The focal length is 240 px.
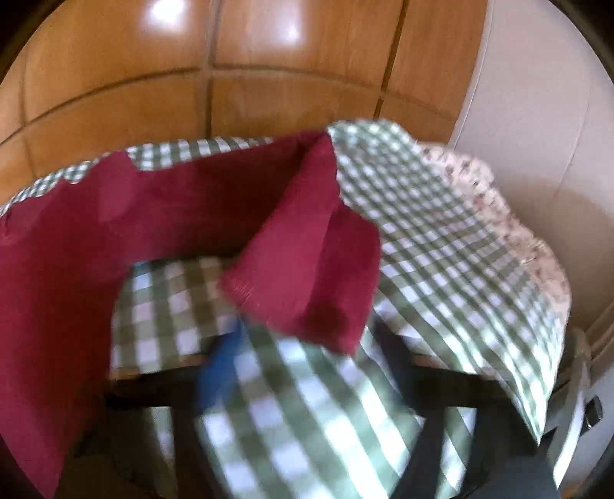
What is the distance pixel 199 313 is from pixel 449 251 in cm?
25.2

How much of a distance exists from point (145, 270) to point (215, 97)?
36.9cm

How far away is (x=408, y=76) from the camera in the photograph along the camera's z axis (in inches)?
17.30

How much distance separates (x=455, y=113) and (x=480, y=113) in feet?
0.335

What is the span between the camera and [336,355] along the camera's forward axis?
135mm

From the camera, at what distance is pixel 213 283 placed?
0.489 ft

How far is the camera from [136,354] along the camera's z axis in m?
0.102

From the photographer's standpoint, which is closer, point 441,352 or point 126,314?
point 126,314

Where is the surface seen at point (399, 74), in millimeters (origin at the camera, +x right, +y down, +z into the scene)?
(235, -467, 429)

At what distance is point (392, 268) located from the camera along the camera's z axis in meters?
0.203

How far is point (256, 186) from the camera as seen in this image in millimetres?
195

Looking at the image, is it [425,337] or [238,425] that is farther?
[425,337]

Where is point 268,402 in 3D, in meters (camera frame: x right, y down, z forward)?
(-0.020, 0.076, 0.109)

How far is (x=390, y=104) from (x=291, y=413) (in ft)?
2.170

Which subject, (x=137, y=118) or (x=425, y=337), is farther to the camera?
(x=137, y=118)

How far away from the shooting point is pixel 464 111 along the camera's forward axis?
0.557 m

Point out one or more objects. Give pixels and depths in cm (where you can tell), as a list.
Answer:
- white wall (537,115)
- floral cover (499,200): 40.7 cm

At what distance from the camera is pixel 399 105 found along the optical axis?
19.96 inches
